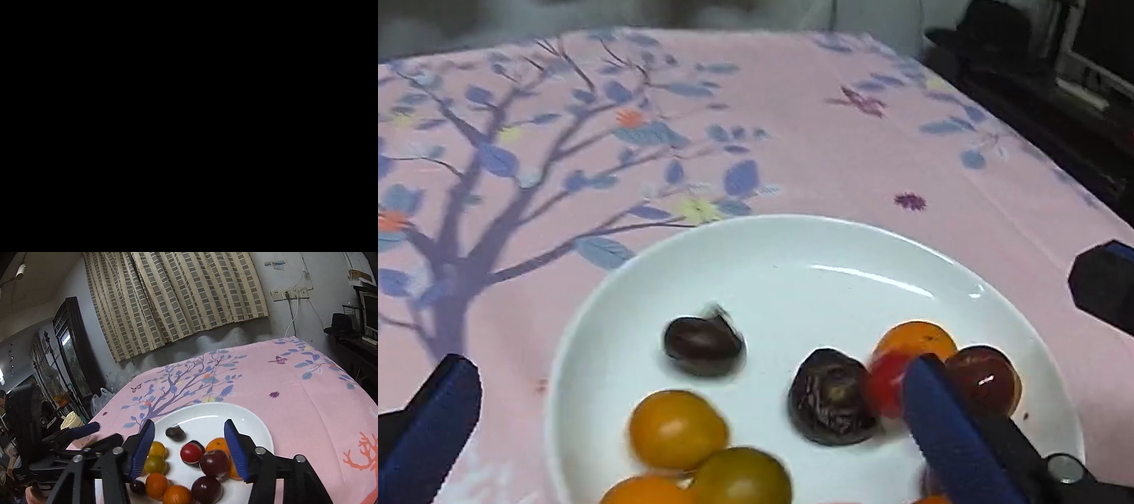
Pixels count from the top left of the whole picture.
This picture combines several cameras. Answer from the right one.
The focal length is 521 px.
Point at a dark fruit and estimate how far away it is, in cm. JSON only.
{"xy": [702, 337], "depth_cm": 23.7}
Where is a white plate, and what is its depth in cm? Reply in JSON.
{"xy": [782, 269], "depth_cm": 30.2}
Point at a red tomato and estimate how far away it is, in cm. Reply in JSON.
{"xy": [888, 383], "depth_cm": 20.9}
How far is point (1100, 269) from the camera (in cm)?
10.8
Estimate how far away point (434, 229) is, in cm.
32.9
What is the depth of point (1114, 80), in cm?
105.4
